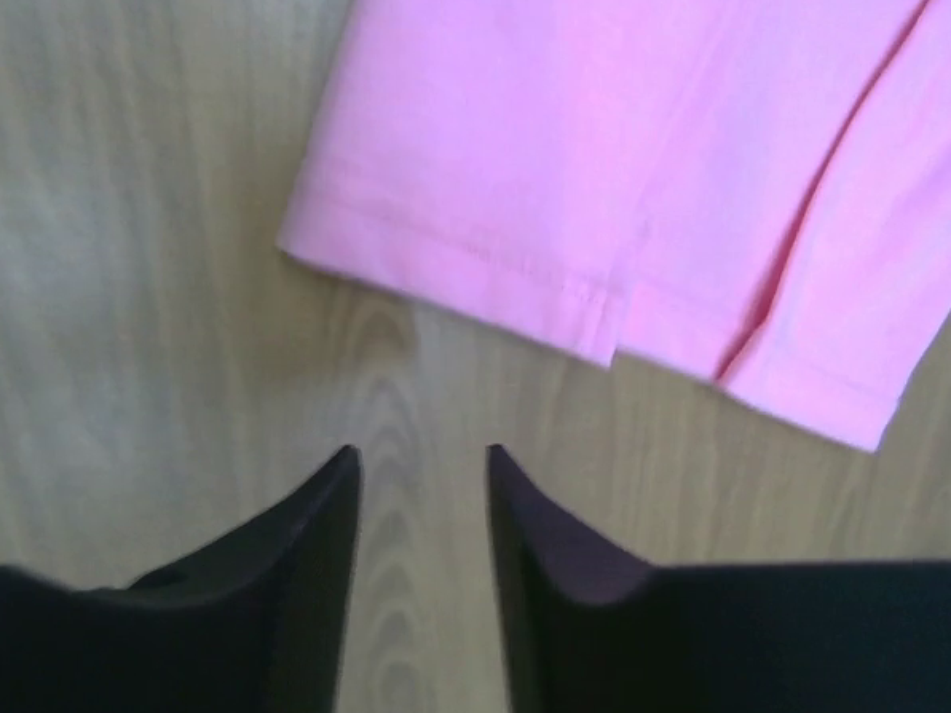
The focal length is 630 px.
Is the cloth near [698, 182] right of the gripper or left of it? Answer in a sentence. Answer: To line up with the cloth near [698, 182], the gripper must shift right.
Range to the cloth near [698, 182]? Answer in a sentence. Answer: The distance from the camera to the cloth near [698, 182] is 7.6 inches.
